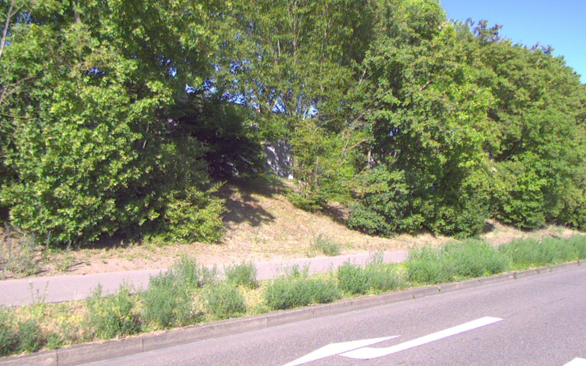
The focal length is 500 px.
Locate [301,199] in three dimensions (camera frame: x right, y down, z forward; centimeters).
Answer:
(28, 57, 1831)

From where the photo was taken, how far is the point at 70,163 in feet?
30.4

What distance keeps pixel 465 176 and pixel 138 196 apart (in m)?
15.3

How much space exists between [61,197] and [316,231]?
9.10m

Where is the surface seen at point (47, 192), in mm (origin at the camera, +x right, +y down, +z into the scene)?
(-4829, 165, 9369)

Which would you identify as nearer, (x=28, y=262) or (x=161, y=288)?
(x=161, y=288)

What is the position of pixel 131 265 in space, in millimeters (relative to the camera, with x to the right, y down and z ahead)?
(-3342, 1641, 10015)

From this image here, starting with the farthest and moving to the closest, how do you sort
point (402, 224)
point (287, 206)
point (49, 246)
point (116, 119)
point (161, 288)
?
point (402, 224)
point (287, 206)
point (116, 119)
point (49, 246)
point (161, 288)

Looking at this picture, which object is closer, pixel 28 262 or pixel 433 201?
pixel 28 262

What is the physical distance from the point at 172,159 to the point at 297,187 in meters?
8.32

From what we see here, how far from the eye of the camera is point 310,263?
12228mm

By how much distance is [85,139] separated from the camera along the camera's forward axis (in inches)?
385

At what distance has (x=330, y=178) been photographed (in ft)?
61.0

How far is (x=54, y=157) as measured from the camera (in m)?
9.08

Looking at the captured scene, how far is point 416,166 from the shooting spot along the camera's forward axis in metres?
20.9

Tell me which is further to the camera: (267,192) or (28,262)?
(267,192)

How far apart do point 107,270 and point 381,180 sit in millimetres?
11584

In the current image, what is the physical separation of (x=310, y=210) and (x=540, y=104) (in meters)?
22.2

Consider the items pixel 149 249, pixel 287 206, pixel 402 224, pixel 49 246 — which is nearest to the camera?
pixel 49 246

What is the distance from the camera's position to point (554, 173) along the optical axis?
29.8 m

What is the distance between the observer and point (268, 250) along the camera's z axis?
44.5 feet

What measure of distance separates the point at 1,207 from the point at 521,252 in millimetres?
13550

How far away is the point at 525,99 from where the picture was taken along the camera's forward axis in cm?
3022
